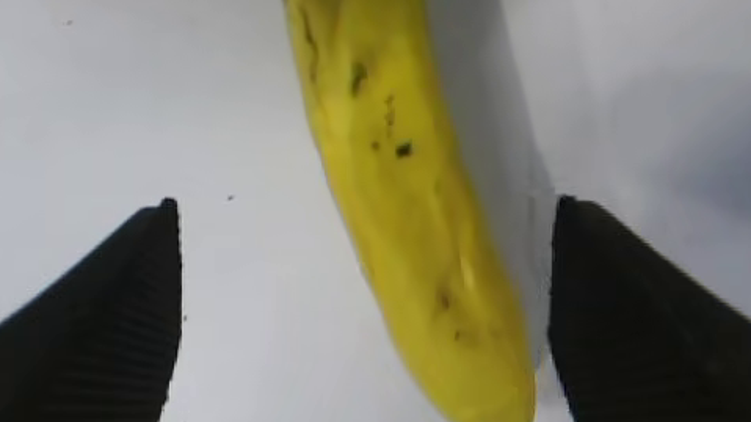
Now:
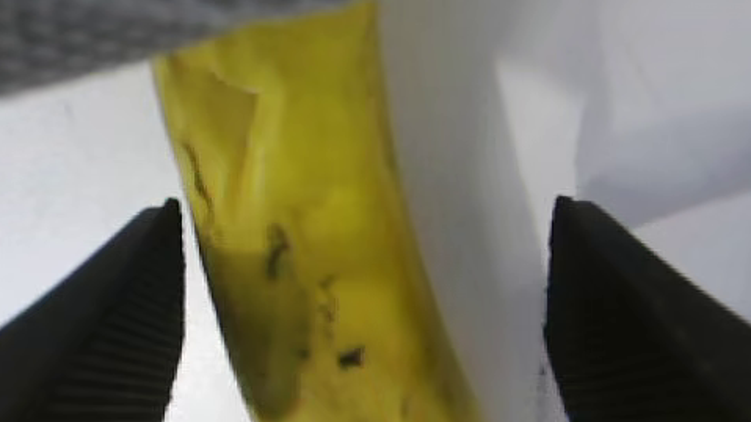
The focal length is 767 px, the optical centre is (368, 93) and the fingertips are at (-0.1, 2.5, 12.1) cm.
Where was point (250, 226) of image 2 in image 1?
[341, 61]
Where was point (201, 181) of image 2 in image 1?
[310, 32]
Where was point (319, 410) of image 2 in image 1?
[382, 184]
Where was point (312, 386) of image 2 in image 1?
[378, 168]
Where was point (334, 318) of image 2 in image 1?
[393, 122]
